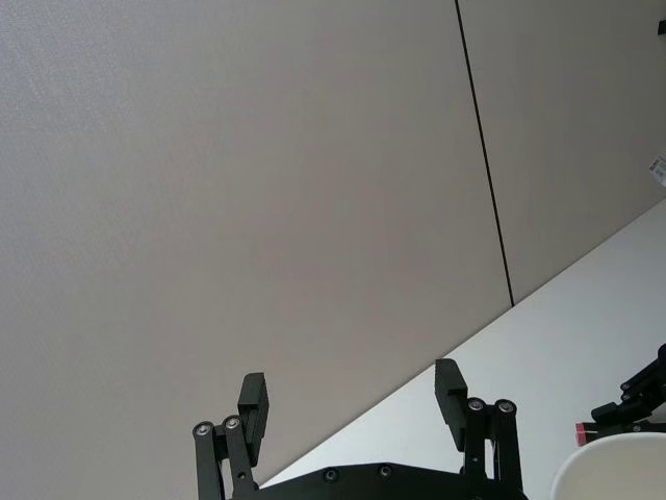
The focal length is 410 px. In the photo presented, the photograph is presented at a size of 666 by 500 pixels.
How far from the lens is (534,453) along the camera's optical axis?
1.020 feet

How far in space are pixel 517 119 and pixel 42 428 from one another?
51.6 cm

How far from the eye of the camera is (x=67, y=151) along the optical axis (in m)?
0.258

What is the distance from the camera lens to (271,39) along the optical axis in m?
0.313

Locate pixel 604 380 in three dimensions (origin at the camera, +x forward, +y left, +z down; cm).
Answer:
(35.7, -23.7, 12.0)

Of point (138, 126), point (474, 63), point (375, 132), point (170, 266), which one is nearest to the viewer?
point (138, 126)

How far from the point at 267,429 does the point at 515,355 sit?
25.4 centimetres

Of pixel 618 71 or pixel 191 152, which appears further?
pixel 618 71

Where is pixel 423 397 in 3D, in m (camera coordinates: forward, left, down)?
(0.396, -0.086, 0.149)

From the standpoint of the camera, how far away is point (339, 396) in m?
0.382

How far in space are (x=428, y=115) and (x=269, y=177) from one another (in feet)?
0.576

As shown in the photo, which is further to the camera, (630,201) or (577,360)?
(630,201)

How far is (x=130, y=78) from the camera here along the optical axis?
0.270 meters

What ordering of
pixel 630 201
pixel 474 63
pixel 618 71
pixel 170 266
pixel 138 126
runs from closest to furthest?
pixel 138 126
pixel 170 266
pixel 474 63
pixel 618 71
pixel 630 201

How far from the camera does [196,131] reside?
11.59 inches

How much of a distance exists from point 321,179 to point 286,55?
0.331ft

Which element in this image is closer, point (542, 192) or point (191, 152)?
point (191, 152)

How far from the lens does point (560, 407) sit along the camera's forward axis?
1.125 ft

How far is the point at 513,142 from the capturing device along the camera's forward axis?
463 millimetres

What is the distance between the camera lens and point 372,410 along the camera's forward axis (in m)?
0.398

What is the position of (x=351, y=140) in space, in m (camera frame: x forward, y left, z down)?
(0.358, -0.014, -0.091)

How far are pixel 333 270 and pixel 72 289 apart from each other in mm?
197

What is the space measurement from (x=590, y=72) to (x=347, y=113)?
1.228ft
